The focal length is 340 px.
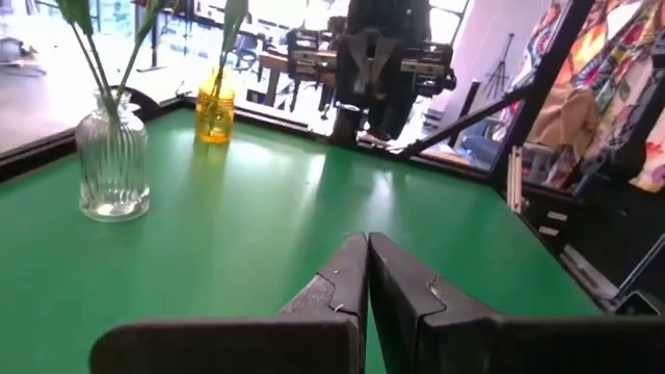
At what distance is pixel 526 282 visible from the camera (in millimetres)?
453

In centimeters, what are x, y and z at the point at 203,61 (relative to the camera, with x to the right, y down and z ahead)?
(-172.8, -167.2, 435.7)

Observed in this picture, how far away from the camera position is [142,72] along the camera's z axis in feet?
12.262

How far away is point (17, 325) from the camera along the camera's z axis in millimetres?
232

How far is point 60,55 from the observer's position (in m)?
3.612

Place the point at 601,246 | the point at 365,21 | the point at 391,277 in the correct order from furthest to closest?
the point at 601,246 > the point at 365,21 > the point at 391,277

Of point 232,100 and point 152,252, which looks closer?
point 152,252

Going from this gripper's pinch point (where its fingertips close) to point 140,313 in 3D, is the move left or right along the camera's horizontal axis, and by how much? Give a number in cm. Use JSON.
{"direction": "left", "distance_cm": 16.5}

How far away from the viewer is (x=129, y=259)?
1.018 ft

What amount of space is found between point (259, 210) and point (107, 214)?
167mm

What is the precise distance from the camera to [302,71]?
15.42 inches

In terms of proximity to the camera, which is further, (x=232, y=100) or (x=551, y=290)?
(x=232, y=100)

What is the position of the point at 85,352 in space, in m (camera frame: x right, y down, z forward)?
(-0.171, 0.111, 0.227)

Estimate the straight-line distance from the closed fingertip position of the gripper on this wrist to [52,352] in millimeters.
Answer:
246

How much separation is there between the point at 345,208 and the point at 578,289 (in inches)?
13.68

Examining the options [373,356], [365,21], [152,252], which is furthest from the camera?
[365,21]

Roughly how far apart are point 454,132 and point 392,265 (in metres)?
0.710

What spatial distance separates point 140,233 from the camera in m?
0.345

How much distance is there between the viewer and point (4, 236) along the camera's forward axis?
0.296 metres

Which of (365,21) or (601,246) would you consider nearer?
(365,21)

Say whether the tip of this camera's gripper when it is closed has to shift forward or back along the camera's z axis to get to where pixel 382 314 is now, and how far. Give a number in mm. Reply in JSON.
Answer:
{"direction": "back", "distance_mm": 25}

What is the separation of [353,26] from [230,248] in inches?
11.05

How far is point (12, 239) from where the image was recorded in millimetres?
295

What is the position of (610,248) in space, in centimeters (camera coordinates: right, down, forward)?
(191.1, 40.8, 231.6)

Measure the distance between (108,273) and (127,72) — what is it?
0.188 m

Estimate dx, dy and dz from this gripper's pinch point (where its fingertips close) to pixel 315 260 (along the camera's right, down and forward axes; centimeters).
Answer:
(-3.3, 6.0, 27.2)

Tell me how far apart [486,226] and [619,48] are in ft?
8.997
